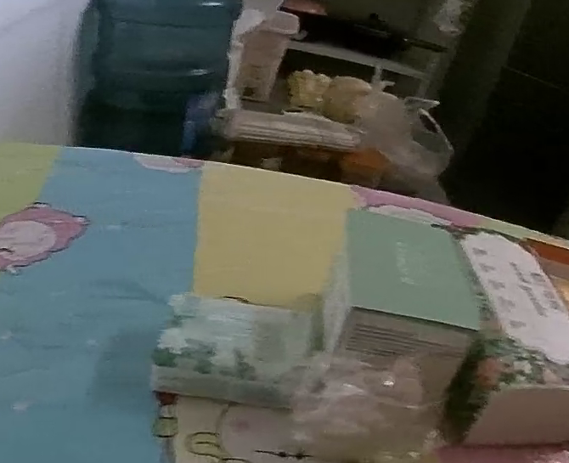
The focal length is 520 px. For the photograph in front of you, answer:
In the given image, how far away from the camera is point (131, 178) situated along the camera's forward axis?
40.7 cm

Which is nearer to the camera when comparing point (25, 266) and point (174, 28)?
point (25, 266)

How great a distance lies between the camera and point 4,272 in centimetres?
29.8

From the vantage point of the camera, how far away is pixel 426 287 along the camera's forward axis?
24.4 cm

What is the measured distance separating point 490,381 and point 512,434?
0.140ft

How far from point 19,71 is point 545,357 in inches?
25.33

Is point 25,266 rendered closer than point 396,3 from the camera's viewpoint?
Yes

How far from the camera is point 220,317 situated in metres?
0.256

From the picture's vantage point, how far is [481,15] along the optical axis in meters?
1.929

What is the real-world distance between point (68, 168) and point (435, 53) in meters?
1.771

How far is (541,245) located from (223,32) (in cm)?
71.5

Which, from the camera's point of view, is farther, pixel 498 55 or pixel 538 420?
pixel 498 55

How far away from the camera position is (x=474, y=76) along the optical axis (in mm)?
1928

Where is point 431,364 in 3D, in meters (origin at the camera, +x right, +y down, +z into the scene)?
(0.069, 0.062, 0.233)

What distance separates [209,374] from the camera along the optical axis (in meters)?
0.232

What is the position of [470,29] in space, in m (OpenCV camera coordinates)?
(0.735, -0.894, 2.003)

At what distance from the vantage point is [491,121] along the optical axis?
184.6 centimetres

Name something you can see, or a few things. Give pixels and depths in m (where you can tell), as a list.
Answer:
- blue water jug (156, 36)
- tissue pack (234, 350): 0.240 m
- mint green box (413, 289): 0.241 m
- floral box (531, 359): 0.230 m
